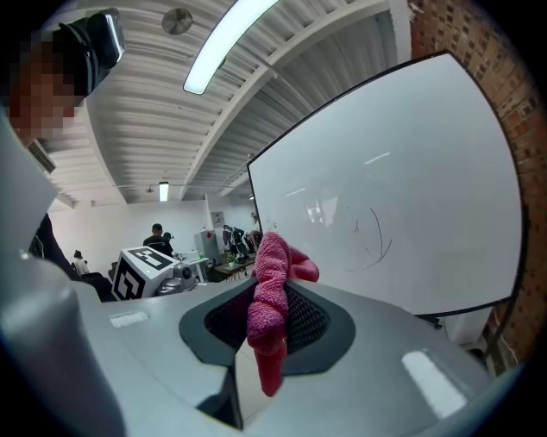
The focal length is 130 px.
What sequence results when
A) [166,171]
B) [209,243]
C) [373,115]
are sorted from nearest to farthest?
[373,115] → [166,171] → [209,243]

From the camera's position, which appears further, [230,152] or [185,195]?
[185,195]

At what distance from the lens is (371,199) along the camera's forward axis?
1.243ft

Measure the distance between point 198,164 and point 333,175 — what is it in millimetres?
2479

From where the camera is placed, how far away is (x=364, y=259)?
410mm

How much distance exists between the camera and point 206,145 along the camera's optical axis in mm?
1730

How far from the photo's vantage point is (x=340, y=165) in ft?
1.425

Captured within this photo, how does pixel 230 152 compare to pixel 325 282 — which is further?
pixel 230 152

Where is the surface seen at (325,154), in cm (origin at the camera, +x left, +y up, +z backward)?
(-20.7, 25.2, -46.7)

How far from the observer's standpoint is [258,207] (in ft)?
2.496

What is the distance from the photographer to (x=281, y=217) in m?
0.652

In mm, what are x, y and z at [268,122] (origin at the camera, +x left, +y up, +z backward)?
(69, 1479, -1749)

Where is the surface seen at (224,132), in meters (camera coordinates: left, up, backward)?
(0.752, 1.334, -1.731)

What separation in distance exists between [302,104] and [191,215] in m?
3.954

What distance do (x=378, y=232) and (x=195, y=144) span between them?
2517 mm

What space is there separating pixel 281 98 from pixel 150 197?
4027mm

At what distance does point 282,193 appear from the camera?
0.636 meters

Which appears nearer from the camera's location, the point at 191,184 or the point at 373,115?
the point at 373,115

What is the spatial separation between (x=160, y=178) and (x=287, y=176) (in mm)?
3280

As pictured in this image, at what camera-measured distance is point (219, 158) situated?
2.387 meters

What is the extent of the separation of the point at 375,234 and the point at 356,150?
0.973 ft

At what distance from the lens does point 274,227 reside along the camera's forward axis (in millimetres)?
690

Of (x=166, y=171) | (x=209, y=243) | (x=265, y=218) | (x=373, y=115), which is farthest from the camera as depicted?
(x=209, y=243)
